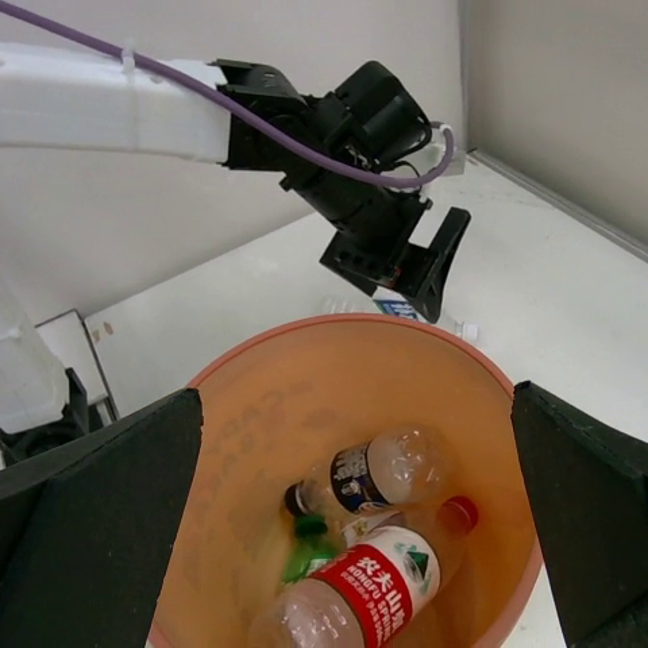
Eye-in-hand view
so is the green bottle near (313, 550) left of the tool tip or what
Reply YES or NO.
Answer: YES
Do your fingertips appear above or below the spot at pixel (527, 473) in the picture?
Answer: above
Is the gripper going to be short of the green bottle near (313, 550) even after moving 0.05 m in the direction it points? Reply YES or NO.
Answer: YES
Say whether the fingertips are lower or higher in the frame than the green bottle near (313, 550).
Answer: higher
